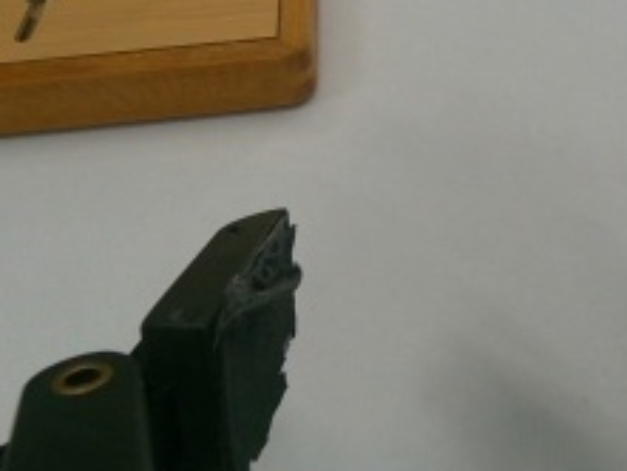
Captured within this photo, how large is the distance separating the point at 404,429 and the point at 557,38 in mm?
140

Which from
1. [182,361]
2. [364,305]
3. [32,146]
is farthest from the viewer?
[32,146]

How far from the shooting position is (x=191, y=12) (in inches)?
7.60

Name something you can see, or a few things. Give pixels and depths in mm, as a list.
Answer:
- board (60, 7): 205 mm

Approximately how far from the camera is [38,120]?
7.91 inches

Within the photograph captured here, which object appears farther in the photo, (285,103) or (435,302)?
(285,103)

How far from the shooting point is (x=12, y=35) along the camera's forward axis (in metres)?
0.200

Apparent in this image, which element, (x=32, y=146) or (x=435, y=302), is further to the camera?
(x=32, y=146)

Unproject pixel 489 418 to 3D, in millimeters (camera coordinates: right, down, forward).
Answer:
(38, 40, 130)

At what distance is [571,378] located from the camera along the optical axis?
13.1 centimetres

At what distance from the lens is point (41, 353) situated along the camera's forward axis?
0.160 meters

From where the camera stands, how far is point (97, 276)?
0.558ft

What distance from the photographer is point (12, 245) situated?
0.595ft

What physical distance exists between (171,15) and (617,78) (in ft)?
0.456

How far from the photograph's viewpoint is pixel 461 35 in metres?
0.202

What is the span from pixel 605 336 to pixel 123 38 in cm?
15.7

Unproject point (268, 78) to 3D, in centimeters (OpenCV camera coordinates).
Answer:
(-1.2, -4.6, 18.4)

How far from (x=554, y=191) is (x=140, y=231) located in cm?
11.3
